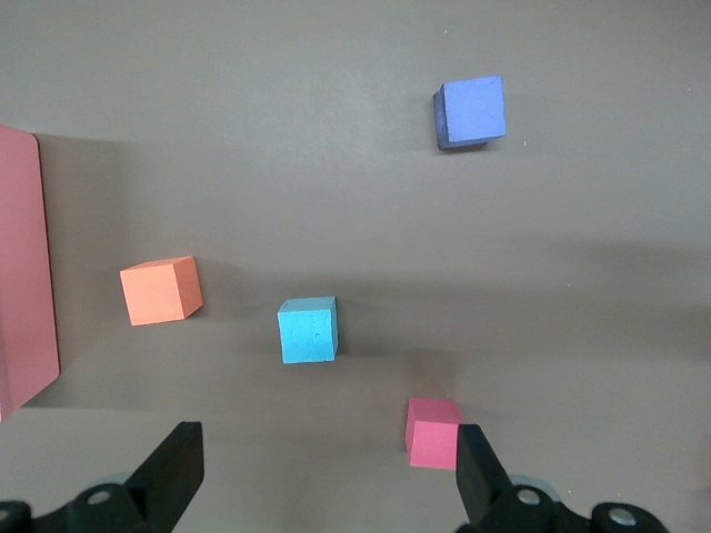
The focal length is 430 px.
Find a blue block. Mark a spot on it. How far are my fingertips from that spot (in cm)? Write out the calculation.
Where the fingertips would meet: at (331, 434), depth ≈ 16.4 cm
Blue block: at (307, 319), depth ≈ 46.8 cm
Forward = object depth - fingertip depth = 46.8 - 16.4 = 30.4 cm
Right of the fingertips ≈ -4.6 cm
Down from the fingertips ≈ -1.0 cm
Straight-line distance = √(forward² + right² + down²) = √(30.4² + (-4.6)² + (-1.0)²) = 30.8 cm
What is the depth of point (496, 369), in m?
0.54
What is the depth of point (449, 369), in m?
0.54
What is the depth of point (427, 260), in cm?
51.8
